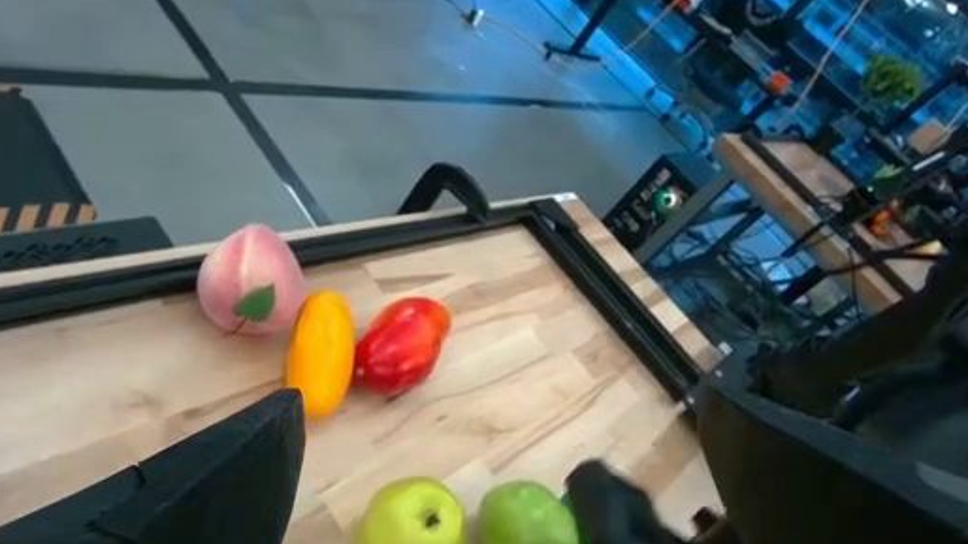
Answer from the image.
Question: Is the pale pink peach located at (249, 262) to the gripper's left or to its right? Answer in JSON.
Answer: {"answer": "left"}

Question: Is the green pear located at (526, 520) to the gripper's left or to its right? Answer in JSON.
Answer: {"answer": "right"}

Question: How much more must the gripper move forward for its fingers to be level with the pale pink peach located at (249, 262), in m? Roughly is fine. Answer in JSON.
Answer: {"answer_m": 0.33}

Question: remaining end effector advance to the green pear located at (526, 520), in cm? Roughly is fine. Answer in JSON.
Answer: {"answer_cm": 26}

